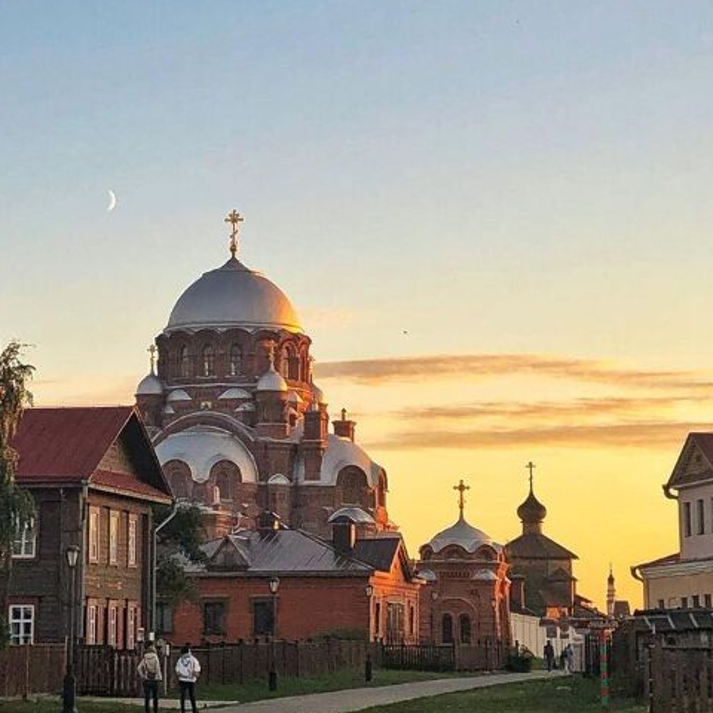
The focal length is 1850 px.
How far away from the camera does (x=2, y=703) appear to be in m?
37.2

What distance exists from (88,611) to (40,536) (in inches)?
109

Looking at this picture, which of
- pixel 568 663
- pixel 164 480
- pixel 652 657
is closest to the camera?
pixel 652 657

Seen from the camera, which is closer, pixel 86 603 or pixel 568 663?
pixel 86 603

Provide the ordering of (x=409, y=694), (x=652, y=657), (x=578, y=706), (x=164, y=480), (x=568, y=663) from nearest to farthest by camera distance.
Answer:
(x=652, y=657) → (x=578, y=706) → (x=409, y=694) → (x=164, y=480) → (x=568, y=663)

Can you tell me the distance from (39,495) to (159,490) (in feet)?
22.8

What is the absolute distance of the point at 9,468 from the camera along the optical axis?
38.5 meters

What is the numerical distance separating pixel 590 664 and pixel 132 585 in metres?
13.8

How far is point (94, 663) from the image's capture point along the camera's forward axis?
43.7 meters

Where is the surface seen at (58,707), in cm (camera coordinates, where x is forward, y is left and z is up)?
(3685, 595, -702)

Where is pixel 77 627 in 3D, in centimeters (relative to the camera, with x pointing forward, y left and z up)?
(5058, 764, -744)

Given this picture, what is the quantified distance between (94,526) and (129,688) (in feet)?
28.2

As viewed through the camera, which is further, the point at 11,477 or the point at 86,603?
the point at 86,603

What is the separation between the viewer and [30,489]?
5013 cm

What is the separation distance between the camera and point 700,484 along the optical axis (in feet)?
179

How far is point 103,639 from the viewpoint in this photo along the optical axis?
53.2 m

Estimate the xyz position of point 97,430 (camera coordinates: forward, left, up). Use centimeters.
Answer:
(5255, 739, -210)

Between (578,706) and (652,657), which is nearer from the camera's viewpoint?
(652,657)

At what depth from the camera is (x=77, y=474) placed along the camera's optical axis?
50.1 m

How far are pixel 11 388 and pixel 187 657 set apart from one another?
6871mm

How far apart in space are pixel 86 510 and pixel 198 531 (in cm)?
1870

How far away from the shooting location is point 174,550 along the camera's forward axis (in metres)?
75.2

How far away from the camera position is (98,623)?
5291 cm
